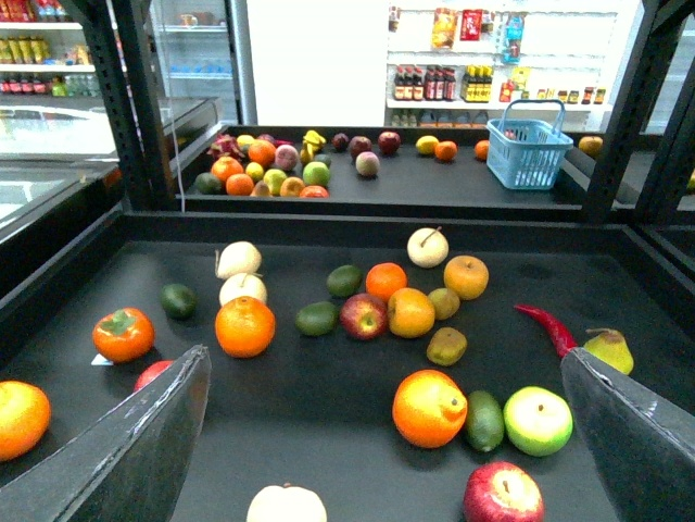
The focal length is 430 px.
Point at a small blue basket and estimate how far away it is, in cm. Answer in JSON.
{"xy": [527, 149], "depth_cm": 131.9}
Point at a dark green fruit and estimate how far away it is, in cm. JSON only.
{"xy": [317, 320], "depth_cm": 73.4}
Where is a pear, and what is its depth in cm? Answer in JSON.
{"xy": [609, 345], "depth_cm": 63.1}
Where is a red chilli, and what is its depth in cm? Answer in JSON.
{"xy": [558, 332], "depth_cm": 72.1}
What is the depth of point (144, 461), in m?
0.073
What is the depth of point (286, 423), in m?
0.598
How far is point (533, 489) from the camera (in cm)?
44.2
